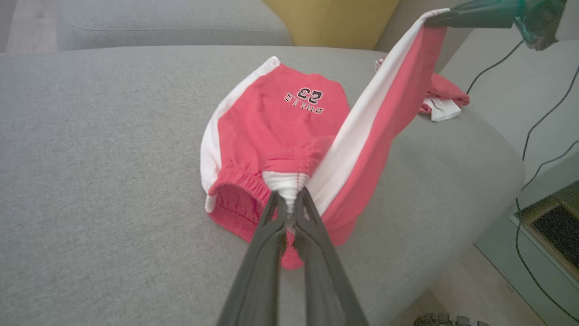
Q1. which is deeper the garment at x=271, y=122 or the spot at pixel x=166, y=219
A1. The garment at x=271, y=122.

